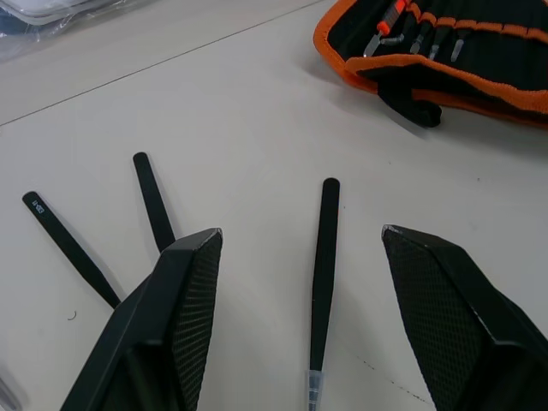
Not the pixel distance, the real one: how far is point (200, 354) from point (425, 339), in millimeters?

I get 49 millimeters.

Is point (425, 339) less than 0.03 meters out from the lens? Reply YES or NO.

NO

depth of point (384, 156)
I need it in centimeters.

That's 18.5 centimeters.

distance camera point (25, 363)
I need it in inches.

Estimated at 5.3 inches.

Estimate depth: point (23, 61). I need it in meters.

It's 0.310 meters away.

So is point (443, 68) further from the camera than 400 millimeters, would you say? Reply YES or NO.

NO

